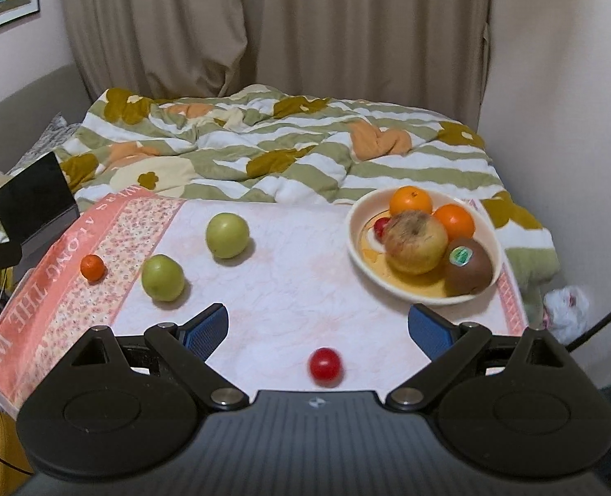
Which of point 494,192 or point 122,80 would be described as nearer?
point 494,192

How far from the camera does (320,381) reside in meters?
0.258

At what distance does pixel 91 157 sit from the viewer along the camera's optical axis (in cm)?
87.3

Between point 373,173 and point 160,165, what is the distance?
0.632m

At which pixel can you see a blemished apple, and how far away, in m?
[415,242], 0.303 m

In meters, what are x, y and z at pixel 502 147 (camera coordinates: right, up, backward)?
(0.781, 0.392, -0.993)

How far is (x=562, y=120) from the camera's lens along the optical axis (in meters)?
0.601

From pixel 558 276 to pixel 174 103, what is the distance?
1.615m

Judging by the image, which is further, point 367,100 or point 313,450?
point 367,100

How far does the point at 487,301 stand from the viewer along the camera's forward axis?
0.311 metres

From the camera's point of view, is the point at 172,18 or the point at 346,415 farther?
the point at 172,18

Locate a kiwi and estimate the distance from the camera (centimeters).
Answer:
(467, 266), 27.3 centimeters

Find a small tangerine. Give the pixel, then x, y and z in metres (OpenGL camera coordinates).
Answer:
(93, 267), at (-0.280, -0.029, -0.336)

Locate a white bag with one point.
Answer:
[567, 310]

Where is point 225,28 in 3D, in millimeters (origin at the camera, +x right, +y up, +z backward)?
(-356, 947, -1053)

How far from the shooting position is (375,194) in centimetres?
40.3

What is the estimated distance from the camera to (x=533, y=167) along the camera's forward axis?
791 millimetres

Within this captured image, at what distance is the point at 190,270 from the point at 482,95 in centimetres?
139.0

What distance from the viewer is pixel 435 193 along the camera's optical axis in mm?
407

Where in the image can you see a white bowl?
[359,245]

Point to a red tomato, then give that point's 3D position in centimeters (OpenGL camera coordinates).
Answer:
[324, 366], at (1.6, -10.3, -25.3)

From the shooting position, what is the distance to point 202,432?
0.152ft

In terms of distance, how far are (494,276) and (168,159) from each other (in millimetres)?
884
